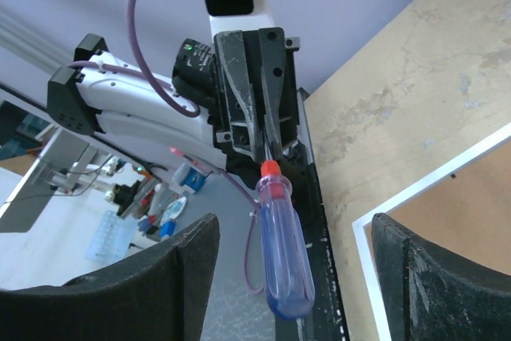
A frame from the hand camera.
breadth of the screwdriver at pixel x=289, y=288 = 1.8 cm
the screwdriver at pixel x=289, y=288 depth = 12.4 cm
